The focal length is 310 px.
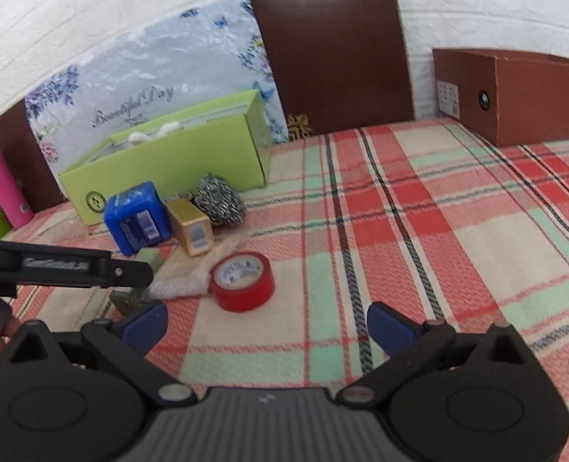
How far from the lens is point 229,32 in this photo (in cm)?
39.1

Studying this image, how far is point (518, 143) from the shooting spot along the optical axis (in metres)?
0.300

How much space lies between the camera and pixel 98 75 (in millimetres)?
417

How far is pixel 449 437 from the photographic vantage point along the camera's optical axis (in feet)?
0.132

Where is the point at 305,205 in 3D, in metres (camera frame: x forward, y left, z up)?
(0.312, -0.021, 0.025)

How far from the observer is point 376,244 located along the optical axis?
24.2 cm

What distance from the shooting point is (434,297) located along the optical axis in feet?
0.611

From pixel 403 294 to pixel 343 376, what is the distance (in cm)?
7.0

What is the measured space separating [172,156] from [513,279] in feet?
1.144

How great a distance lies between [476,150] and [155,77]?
47.5 cm

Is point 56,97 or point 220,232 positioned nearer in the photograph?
point 220,232

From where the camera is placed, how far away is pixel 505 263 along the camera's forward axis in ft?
0.618

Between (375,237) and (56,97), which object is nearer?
(375,237)

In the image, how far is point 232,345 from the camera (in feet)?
0.627

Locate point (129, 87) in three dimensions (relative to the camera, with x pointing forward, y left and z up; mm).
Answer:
(433, 256, 240)

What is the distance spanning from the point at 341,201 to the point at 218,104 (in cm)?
26.9

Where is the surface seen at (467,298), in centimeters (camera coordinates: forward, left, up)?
(17.6, -12.0, -4.4)

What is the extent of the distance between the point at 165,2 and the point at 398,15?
36.6 centimetres

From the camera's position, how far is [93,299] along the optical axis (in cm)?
25.5

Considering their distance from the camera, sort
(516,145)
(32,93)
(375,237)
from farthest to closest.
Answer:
(32,93)
(516,145)
(375,237)

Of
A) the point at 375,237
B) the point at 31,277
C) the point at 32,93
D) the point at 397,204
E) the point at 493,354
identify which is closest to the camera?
the point at 493,354

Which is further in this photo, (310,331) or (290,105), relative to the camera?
(290,105)

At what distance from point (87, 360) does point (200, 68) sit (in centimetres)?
45.8
